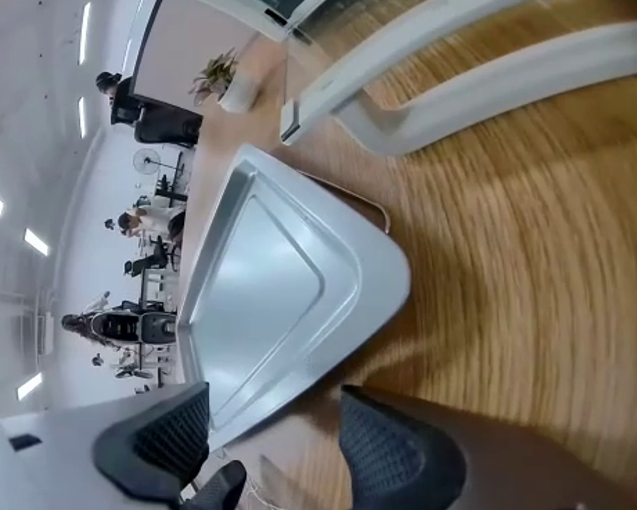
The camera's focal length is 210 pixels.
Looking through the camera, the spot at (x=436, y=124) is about 87 millimeters away.
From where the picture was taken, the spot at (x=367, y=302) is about 85 millimeters away.
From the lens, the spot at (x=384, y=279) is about 83 millimeters away.
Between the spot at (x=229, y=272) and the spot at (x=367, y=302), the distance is 177 millimeters.
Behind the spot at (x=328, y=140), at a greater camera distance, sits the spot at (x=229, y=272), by 70 millimeters.
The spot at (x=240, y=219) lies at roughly 219 millimeters from the camera.
